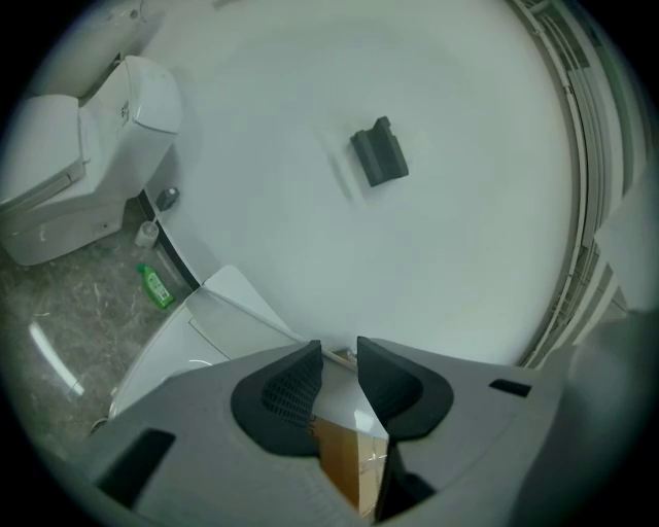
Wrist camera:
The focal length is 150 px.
distance from the spot at (x=413, y=300) to the spot at (x=193, y=255) (inches): 42.0
point-to-point distance the spot at (x=432, y=286)–the spot at (x=284, y=317) (inches): 28.3
sensor-to-spot at (x=413, y=300) distance (inches): 26.1
camera range to the spot at (x=192, y=227) (inches): 21.1
the spot at (x=432, y=286) observed depth (inches): 24.8
the spot at (x=284, y=317) depth value (inches): 28.9
